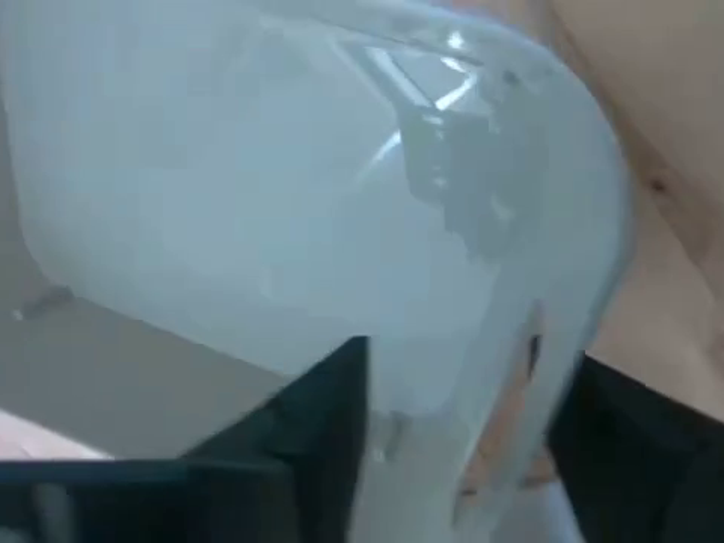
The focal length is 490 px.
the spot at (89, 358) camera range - 177 millimetres.
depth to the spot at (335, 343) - 171 millimetres.
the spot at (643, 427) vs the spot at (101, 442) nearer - The spot at (643, 427).
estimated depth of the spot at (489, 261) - 143 millimetres.
